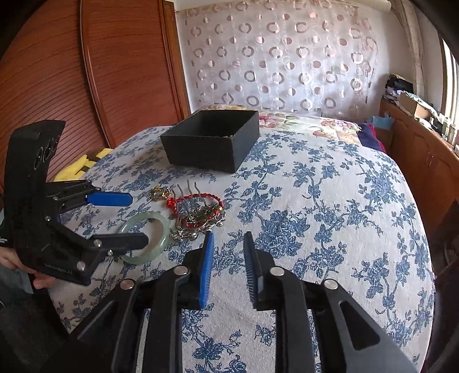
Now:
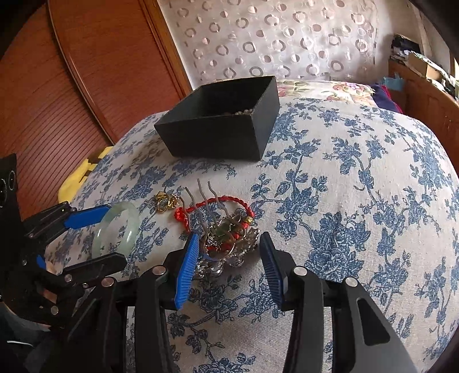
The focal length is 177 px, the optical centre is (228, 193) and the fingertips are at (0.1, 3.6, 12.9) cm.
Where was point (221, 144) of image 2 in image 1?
[208, 158]
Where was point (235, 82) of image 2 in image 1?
[226, 112]
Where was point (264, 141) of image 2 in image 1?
[240, 160]
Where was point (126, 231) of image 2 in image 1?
[125, 212]
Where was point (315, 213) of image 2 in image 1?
[268, 209]
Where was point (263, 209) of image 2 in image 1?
[231, 204]
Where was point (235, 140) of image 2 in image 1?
[218, 157]
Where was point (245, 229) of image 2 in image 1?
[216, 214]
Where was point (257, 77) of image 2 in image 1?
[244, 110]
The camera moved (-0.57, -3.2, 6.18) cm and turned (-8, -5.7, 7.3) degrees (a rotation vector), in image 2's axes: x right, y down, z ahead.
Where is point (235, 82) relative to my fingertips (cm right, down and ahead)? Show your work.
Same point in image 1: (226, 112)
Lens distortion: too large to triangulate
Estimated depth ≈ 22.9 cm
Right of the camera ≈ 1.1 cm
Down from the camera ≈ -16.8 cm
Offset = (right, down, depth) - fingertips = (1.1, -16.8, 22.9) - (0.1, 3.6, 12.9) = (1.0, -20.4, 10.0) cm
If I closed now, would that point be between the fingertips? no
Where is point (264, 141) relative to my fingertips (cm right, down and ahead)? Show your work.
Same point in image 1: (240, 160)
Lens distortion: too large to triangulate
Estimated depth ≈ 18.8 cm
Right of the camera ≈ 4.0 cm
Down from the camera ≈ -5.8 cm
Offset = (right, down, depth) - fingertips = (4.0, -5.8, 18.8) - (0.1, 3.6, 12.9) = (3.9, -9.4, 5.9) cm
If I closed now, would that point be between the fingertips? no
